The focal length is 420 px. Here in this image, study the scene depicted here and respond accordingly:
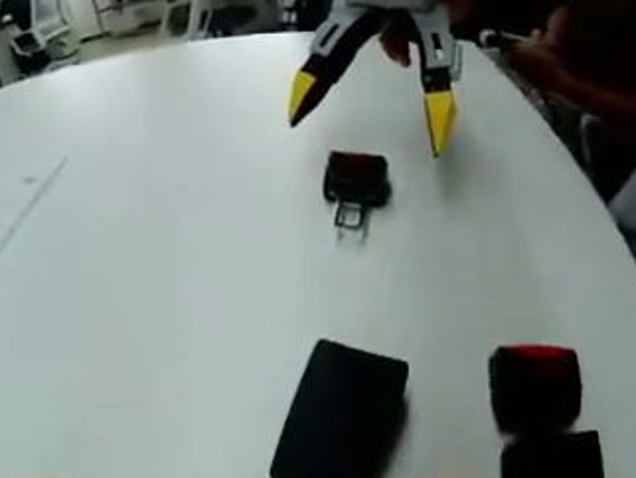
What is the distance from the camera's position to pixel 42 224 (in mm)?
332

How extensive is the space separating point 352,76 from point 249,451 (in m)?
0.487

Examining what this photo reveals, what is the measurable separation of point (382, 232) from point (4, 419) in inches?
11.43

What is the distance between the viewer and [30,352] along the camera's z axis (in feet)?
0.742

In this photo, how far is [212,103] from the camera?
0.489 metres

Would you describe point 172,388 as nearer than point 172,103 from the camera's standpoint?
Yes

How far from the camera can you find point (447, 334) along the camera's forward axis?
23.9 centimetres

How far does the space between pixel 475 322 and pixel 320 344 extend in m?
0.107

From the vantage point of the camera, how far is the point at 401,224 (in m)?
0.312

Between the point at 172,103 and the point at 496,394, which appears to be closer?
the point at 496,394

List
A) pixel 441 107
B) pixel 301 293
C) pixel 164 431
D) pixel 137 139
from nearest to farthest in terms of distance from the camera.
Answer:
pixel 164 431
pixel 301 293
pixel 441 107
pixel 137 139

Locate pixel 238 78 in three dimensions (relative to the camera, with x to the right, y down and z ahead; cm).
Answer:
(-10.4, -23.0, 55.4)

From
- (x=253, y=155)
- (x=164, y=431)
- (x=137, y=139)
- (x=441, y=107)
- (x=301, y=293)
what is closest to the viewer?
(x=164, y=431)

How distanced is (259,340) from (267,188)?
0.150m

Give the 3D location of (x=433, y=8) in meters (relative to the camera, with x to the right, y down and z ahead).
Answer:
(0.100, -0.185, 0.294)

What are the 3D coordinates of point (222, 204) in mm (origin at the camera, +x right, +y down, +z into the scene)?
(-77, -29, 335)

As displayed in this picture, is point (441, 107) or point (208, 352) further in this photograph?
point (441, 107)

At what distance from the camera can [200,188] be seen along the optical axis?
0.353 metres

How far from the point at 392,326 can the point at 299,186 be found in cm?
15.4

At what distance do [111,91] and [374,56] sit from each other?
41.1 centimetres

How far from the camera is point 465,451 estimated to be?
0.609 ft

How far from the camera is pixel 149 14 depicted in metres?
3.652

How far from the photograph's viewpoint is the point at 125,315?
0.825ft
